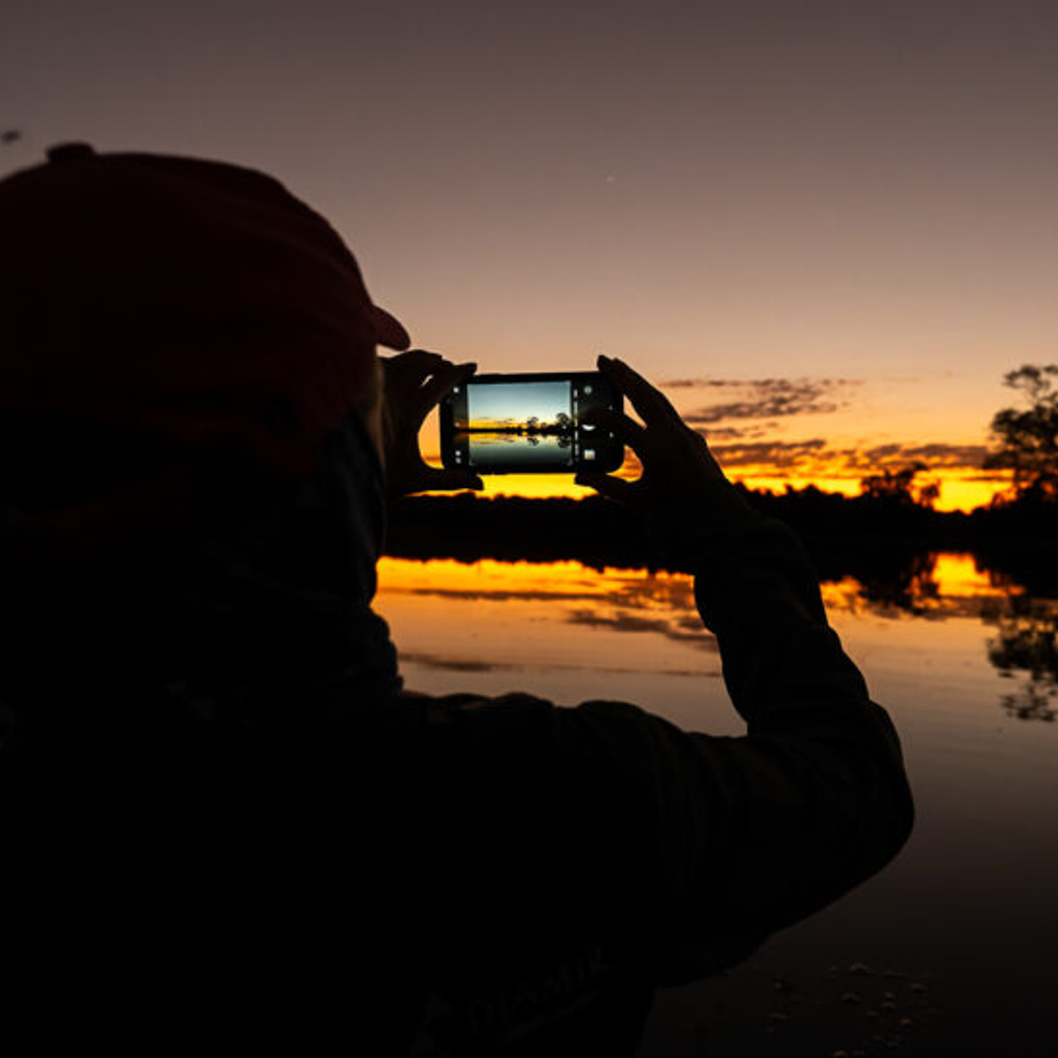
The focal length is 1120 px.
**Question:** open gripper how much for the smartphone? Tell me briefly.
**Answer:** Close to 7.5 cm.

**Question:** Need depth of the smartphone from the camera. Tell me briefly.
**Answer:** Approximately 86.7 cm.

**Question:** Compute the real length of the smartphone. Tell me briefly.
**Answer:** Approximately 14.0 cm.

